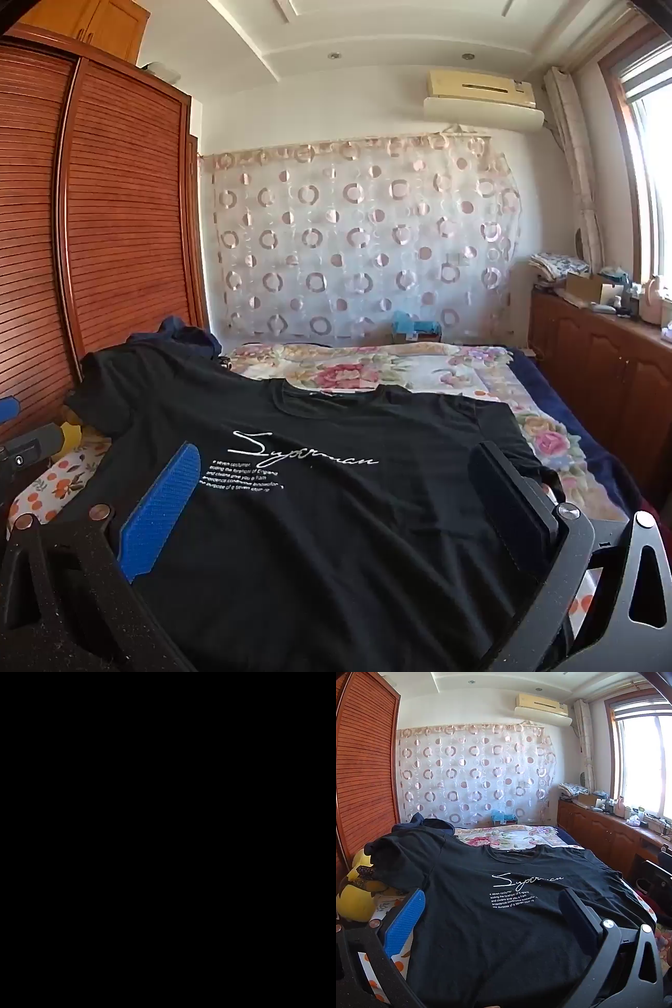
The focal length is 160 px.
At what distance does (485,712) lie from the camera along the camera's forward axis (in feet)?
5.509

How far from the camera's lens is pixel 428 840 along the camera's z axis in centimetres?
36.6

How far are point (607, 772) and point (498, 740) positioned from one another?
153.1 cm

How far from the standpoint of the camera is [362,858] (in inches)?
18.73

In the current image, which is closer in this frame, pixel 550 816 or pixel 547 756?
pixel 547 756

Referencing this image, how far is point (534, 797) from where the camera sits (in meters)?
2.226

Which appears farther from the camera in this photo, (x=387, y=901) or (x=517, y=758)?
(x=517, y=758)

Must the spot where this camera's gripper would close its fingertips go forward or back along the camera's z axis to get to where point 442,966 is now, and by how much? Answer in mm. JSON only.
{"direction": "forward", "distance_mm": 43}

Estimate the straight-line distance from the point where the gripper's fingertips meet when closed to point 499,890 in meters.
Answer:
0.243

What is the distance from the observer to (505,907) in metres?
0.310

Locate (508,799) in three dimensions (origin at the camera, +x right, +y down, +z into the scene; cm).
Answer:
(6.8, -57.1, 220.3)

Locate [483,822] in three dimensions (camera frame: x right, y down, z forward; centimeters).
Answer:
(-29.1, -24.3, 224.1)

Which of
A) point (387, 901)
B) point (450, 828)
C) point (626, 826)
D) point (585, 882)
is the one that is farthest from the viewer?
point (626, 826)

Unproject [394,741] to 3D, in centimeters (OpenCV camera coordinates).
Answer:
(-87.1, -82.7, 89.3)

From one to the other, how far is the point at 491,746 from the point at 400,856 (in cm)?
205.2

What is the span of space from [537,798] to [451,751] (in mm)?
1349

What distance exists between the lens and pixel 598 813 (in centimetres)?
158.5

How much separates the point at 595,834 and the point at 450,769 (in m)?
1.947

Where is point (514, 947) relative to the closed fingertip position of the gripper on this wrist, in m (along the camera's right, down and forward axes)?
(0.031, 0.135, 0.092)

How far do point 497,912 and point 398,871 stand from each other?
215 mm

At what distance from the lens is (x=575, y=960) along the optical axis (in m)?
0.188

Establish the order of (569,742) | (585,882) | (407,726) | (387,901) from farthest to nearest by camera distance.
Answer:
1. (569,742)
2. (407,726)
3. (585,882)
4. (387,901)

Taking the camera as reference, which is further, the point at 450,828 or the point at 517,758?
the point at 517,758

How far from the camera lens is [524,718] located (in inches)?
70.39

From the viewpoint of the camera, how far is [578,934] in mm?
74

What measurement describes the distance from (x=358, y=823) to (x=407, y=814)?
1.479m

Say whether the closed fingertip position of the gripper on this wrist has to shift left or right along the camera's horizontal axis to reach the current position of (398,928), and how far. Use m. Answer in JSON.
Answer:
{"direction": "left", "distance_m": 0.045}
